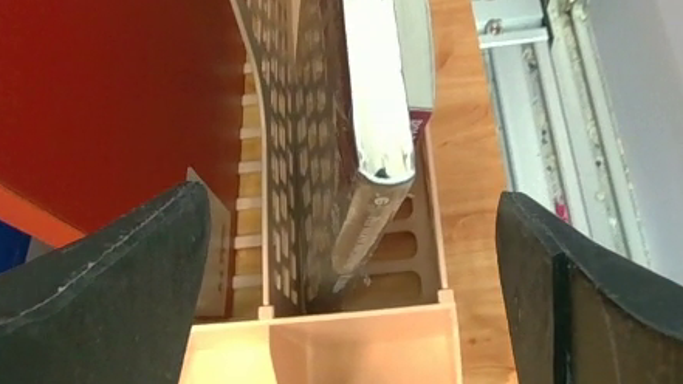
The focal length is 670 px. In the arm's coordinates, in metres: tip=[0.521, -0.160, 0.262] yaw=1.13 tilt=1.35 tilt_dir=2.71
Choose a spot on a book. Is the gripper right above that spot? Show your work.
Book: pixel (356, 135)
Where the gripper would land: (399, 354)
Error right in the image ≈ -0.002 m
Error up in the image ≈ 0.029 m
Image right, in the arm's axes = (cos(yaw), sin(yaw)) = (cos(1.13), sin(1.13)) = (0.427, 0.904)
Image up, in the arm's axes = (-sin(yaw), cos(yaw)) = (-0.904, 0.427)
Move = error right × image right + error up × image up = -0.002 × (0.427, 0.904) + 0.029 × (-0.904, 0.427) = (-0.027, 0.011) m
Goal = tip + move = (0.521, -0.160) + (-0.027, 0.011) = (0.494, -0.149) m
Distance to move = √((-0.027)² + 0.011²) = 0.029 m
Lined up (within 0.02 m)? 0.029 ≥ 0.02, so no
